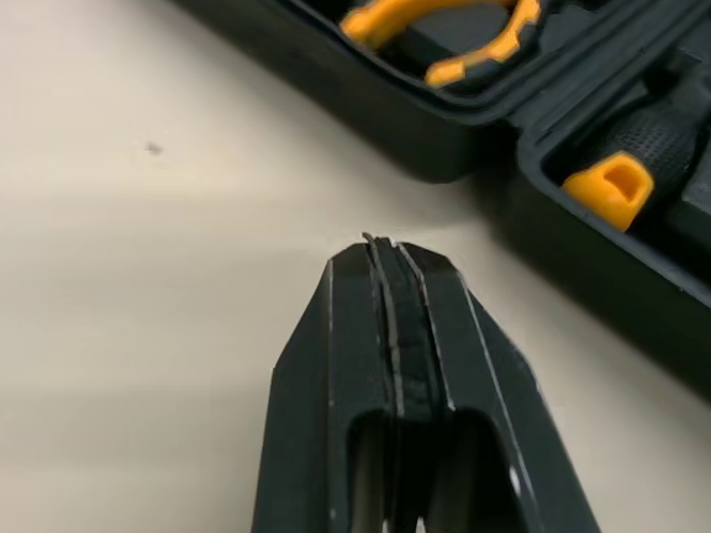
Say how far the surface at (442, 212) is from the surface at (251, 249). Use a full sentence. The segment joining the surface at (442, 212) and the surface at (251, 249) has a length of 4.7 centimetres.
Does the surface at (646, 281) sit beyond the 5.5 centimetres mark from the camera? True or false? True.
Work out how far the surface at (285, 33) is from the camera's viewpoint. Use a full sentence. The camera depth at the surface at (285, 33) is 13.2 centimetres.
How far off is the surface at (221, 96) from whoever took this picture? Use a full sentence. From the viewpoint of this photo, the surface at (221, 96) is 13.7 centimetres away.
If you measured straight from the surface at (646, 281) to the surface at (557, 243) with a ruler, what would you get? Use a full sentence. The 3D distance between the surface at (646, 281) and the surface at (557, 243) comes to 1.9 centimetres.
What's the range from the camera to the surface at (251, 249)? Use a full sentence. The surface at (251, 249) sits 10.9 centimetres from the camera.
Tell me how far into the scene the surface at (557, 243) sits, measured from the camera. Use a full sentence. The distance from the camera to the surface at (557, 243) is 10.6 centimetres.
If I drew a straight line from the surface at (285, 33) to the surface at (221, 96), how long would it be? Use a full sentence. The real-world distance between the surface at (285, 33) and the surface at (221, 96) is approximately 2.5 centimetres.
